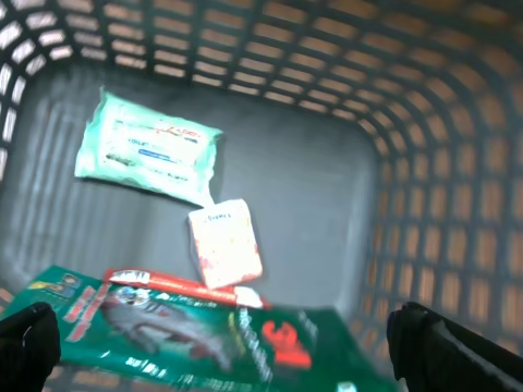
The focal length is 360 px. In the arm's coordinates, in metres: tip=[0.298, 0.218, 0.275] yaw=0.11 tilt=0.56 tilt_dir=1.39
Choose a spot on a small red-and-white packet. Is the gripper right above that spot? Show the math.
Small red-and-white packet: at (221, 222)
Going straight down, the gripper lands at: (180, 249)
Offset right in the picture ~ 0.036 m
Offset up in the picture ~ 0.027 m
Picture right, in the arm's axes = (cos(yaw), sin(yaw)) = (cos(0.11), sin(0.11)) = (0.994, 0.110)
Picture up, in the arm's axes = (-sin(yaw), cos(yaw)) = (-0.110, 0.994)
Move = offset right * picture right + offset up * picture up = 0.036 * (0.994, 0.110) + 0.027 * (-0.110, 0.994) = (0.033, 0.031) m
New position = tip + move = (0.298, 0.218) + (0.033, 0.031) = (0.331, 0.249) m
Length of the move = sqrt(0.033**2 + 0.031**2) = 0.045 m
Lined up (within 0.02 m)? 0.045 >= 0.02, so no
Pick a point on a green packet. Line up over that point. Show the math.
Green packet: at (185, 342)
Going straight down, the gripper lands at: (180, 249)
Offset right in the picture ~ 0.000 m
Offset up in the picture ~ -0.059 m
Picture right, in the arm's axes = (cos(yaw), sin(yaw)) = (cos(0.11), sin(0.11)) = (0.994, 0.110)
Picture up, in the arm's axes = (-sin(yaw), cos(yaw)) = (-0.110, 0.994)
Move = offset right * picture right + offset up * picture up = 0.000 * (0.994, 0.110) + (-0.059) * (-0.110, 0.994) = (0.006, -0.059) m
New position = tip + move = (0.298, 0.218) + (0.006, -0.059) = (0.304, 0.159) m
Length of the move = sqrt(0.006**2 + (-0.059)**2) = 0.059 m
Lined up to begin with (within 0.02 m)? 0.059 >= 0.02, so no
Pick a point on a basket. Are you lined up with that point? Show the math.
Basket: at (391, 105)
Going straight down, the gripper lands at: (180, 249)
Offset right in the picture ~ 0.178 m
Offset up in the picture ~ 0.133 m
Picture right, in the arm's axes = (cos(yaw), sin(yaw)) = (cos(0.11), sin(0.11)) = (0.994, 0.110)
Picture up, in the arm's axes = (-sin(yaw), cos(yaw)) = (-0.110, 0.994)
Move = offset right * picture right + offset up * picture up = 0.178 * (0.994, 0.110) + 0.133 * (-0.110, 0.994) = (0.162, 0.152) m
New position = tip + move = (0.298, 0.218) + (0.162, 0.152) = (0.460, 0.370) m
Length of the move = sqrt(0.162**2 + 0.152**2) = 0.222 m
Lined up (within 0.02 m)? 0.222 >= 0.02, so no
